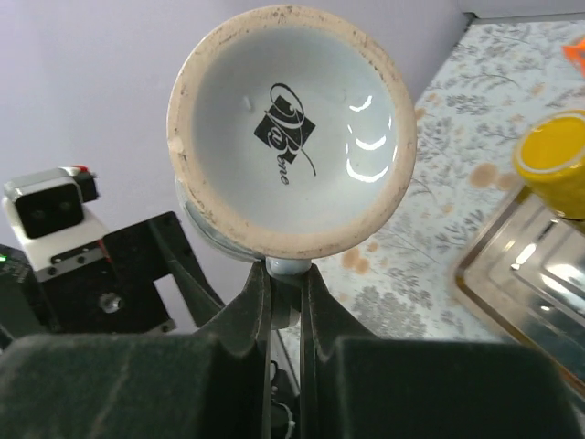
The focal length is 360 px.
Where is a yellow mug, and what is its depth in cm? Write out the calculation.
Location: (549, 153)
Endpoints: (549, 116), (549, 207)
Span in the image = 207 - 116 = 91 px
Physical span ≈ 9.7 cm
Depth = focal length · physical span / span in the image = 360 · 9.7 / 91 = 38.4 cm
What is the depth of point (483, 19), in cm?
65.2
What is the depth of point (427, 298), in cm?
50.3
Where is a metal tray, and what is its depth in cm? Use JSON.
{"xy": [518, 276], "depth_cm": 41.6}
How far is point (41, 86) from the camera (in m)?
0.562
